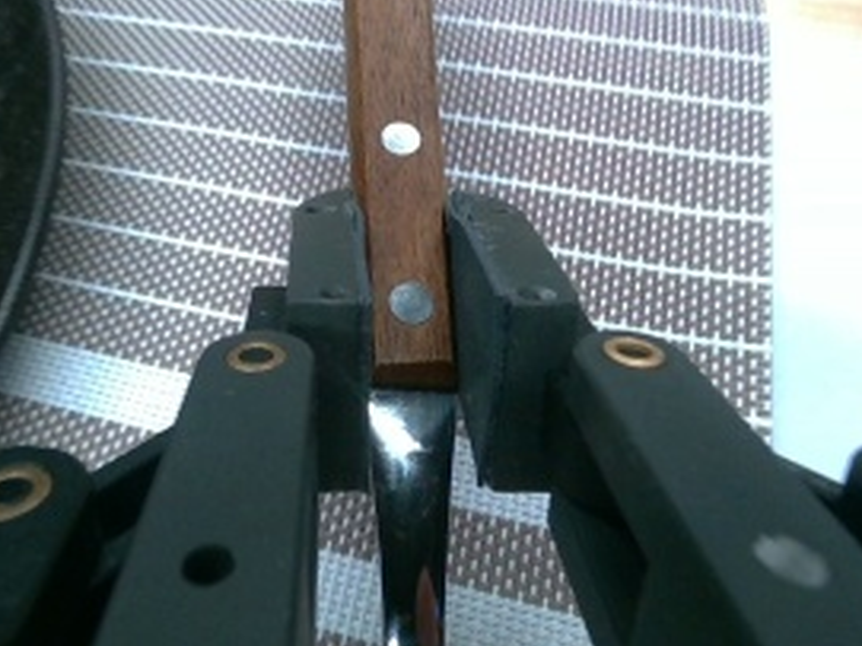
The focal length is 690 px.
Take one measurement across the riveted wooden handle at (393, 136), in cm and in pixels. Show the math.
Physical size ≈ 1.3 cm
Edges: (350, 139), (439, 134)
Apparent size = √((439 − 350)² + (139 − 134)²) = 89 px
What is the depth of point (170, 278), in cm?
13.0
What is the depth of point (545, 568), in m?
0.10
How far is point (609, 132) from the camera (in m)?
0.14
